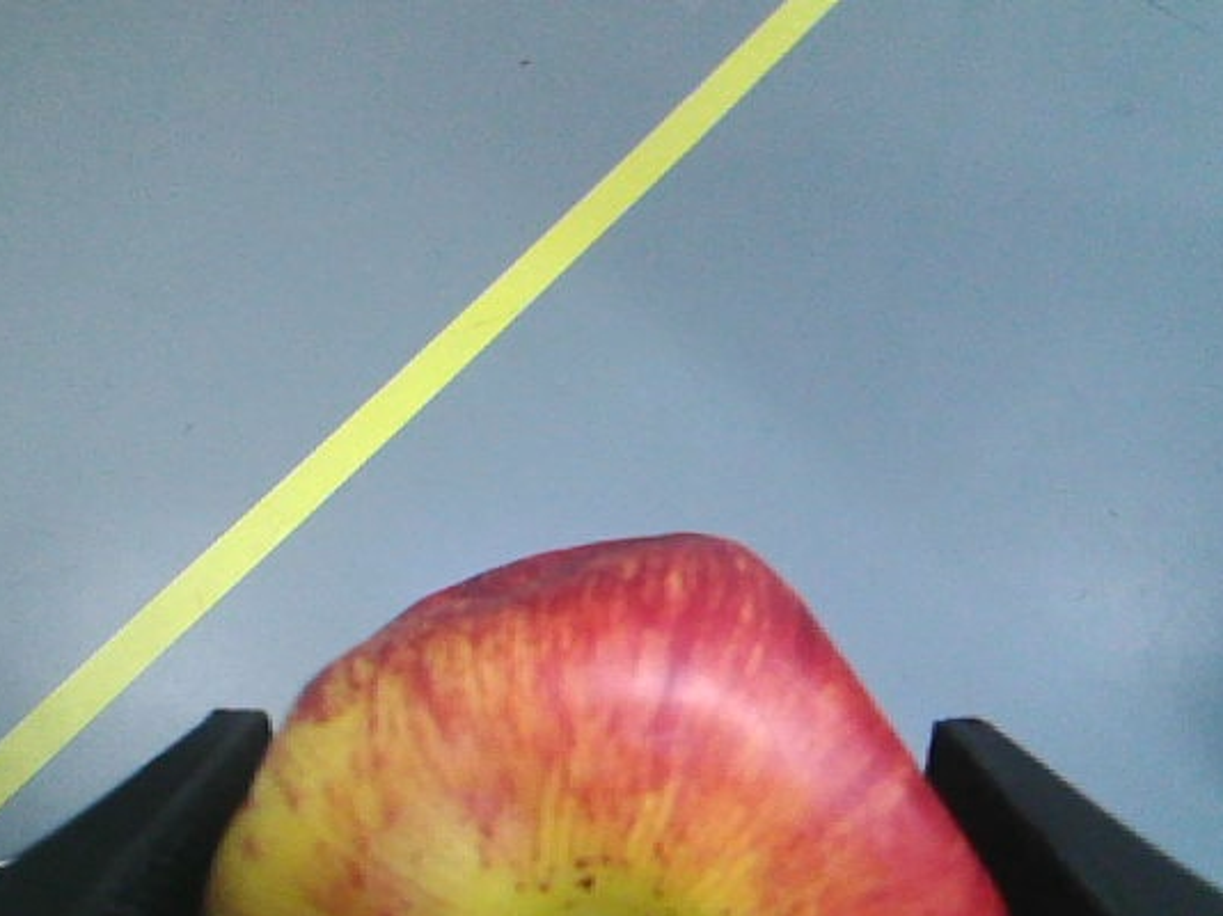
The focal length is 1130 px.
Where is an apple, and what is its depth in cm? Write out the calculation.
Position in the image: (592, 836)
Endpoints: (237, 816), (949, 816)
Size in pixels = 949 - 237 = 712 px
Physical size: about 6.1 cm
Depth = focal length * physical size / size in pixels = 1130 * 6.1 / 712 = 9.7 cm
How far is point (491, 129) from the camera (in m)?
1.477
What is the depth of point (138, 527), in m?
1.242
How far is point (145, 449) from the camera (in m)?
1.284
